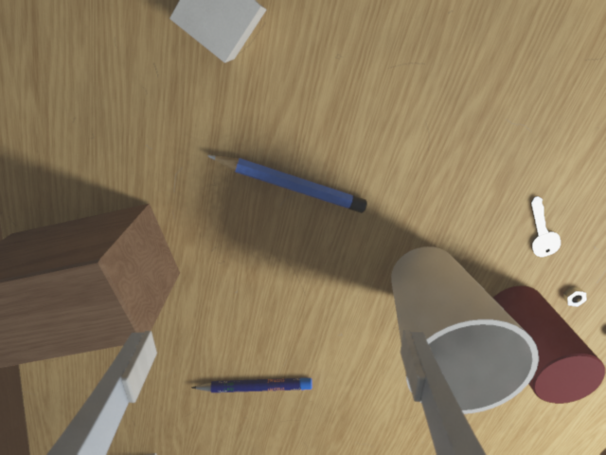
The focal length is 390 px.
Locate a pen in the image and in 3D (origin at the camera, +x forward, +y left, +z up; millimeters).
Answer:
(257, 385), at (340, 40, -138)

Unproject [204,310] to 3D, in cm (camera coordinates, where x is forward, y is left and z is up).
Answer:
(31.3, 7.9, -6.7)

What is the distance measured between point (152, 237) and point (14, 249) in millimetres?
83

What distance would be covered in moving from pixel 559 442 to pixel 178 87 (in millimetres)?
473

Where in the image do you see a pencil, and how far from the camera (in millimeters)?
(293,183), 254 millimeters

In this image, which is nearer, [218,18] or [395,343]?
[218,18]

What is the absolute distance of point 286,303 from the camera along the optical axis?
1.017ft

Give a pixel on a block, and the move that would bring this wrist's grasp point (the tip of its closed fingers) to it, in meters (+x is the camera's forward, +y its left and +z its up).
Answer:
(219, 23), offset (0.058, 0.033, 0.140)

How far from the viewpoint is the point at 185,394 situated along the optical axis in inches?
14.05

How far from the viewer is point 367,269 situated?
295 millimetres

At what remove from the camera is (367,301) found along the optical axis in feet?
1.014

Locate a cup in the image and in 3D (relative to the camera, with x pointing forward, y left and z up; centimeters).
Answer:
(466, 352), at (25.8, -10.9, -8.3)

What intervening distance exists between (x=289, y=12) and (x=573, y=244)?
0.837ft

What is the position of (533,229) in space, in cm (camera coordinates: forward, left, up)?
(28.0, -16.7, -0.2)

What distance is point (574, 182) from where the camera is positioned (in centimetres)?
26.4

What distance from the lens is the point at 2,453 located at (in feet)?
5.596

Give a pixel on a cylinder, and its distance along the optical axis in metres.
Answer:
[556,348], 0.244 metres

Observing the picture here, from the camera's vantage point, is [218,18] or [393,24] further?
[393,24]

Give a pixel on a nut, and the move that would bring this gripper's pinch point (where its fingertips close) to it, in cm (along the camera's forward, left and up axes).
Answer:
[577,299], offset (17.0, -22.4, -1.7)

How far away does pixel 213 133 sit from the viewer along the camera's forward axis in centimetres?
24.8

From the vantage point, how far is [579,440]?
387mm

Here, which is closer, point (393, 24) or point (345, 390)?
point (393, 24)

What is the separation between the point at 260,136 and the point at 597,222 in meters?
0.246
